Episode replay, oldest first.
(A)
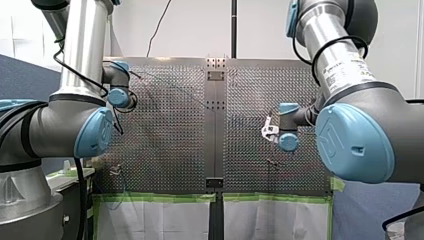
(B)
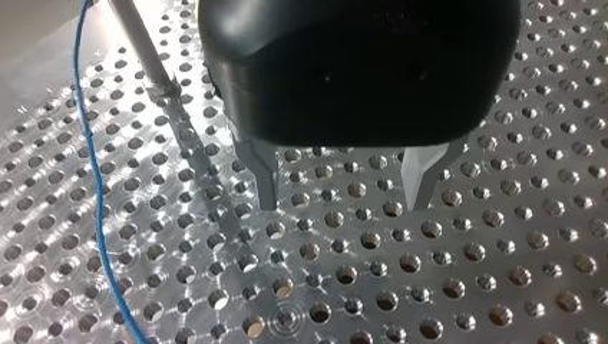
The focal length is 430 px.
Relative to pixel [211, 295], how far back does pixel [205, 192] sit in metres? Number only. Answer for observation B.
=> 0.031
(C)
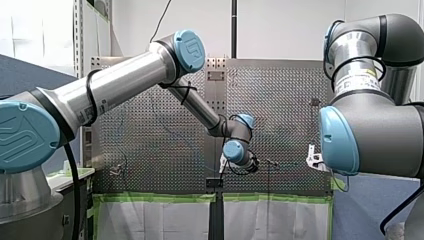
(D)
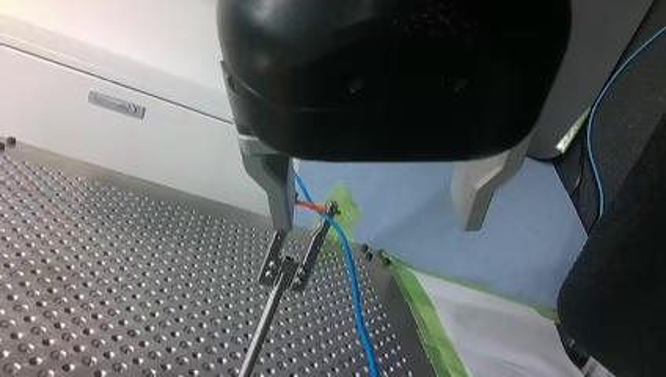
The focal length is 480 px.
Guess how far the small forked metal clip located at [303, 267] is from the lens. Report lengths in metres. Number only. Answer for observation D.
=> 0.301
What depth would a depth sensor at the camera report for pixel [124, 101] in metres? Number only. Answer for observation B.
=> 0.264
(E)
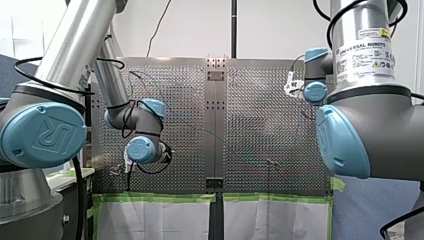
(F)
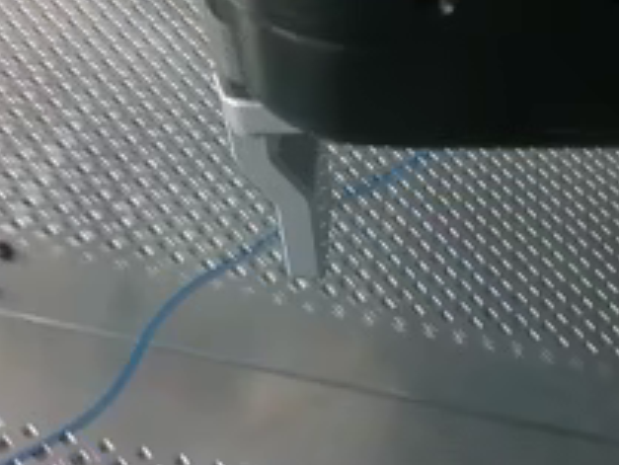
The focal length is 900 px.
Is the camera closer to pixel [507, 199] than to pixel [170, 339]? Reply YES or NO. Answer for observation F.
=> NO.
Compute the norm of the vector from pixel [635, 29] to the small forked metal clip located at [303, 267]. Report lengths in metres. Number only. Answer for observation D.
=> 1.178
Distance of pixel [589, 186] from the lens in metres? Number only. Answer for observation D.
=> 1.102
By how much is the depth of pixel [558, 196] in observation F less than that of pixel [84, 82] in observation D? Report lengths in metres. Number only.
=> 0.333
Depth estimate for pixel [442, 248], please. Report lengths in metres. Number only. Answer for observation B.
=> 0.192
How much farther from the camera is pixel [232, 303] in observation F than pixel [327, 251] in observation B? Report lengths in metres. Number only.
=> 0.377
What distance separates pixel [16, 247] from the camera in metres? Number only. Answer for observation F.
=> 0.581
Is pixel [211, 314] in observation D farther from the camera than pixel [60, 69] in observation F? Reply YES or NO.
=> NO.
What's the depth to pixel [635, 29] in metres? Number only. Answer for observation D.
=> 1.120
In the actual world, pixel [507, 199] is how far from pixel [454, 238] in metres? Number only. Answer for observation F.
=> 0.068
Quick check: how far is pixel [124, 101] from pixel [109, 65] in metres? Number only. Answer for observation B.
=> 0.038
